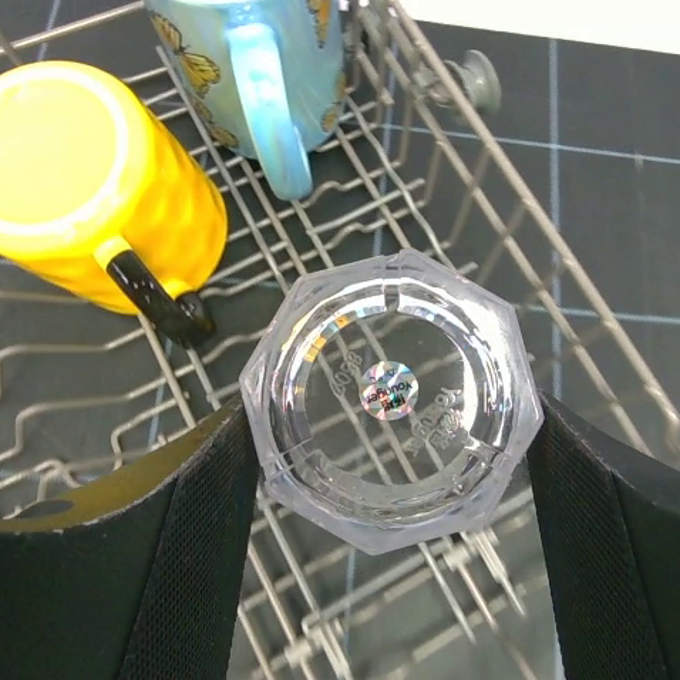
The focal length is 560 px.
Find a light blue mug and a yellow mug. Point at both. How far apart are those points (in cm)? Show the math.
Light blue mug: at (258, 68), depth ~ 22.1 cm
Yellow mug: at (80, 182), depth ~ 20.8 cm
Difference in the image plane ~ 8.0 cm
Depth difference = 22.1 - 20.8 = 1.3 cm
Total distance = sqrt(difference in the image plane**2 + depth difference**2) = sqrt(8.0**2 + 1.3**2) = 8.1 cm
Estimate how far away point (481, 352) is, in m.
0.125
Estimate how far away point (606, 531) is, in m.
0.092
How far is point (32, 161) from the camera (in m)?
0.209
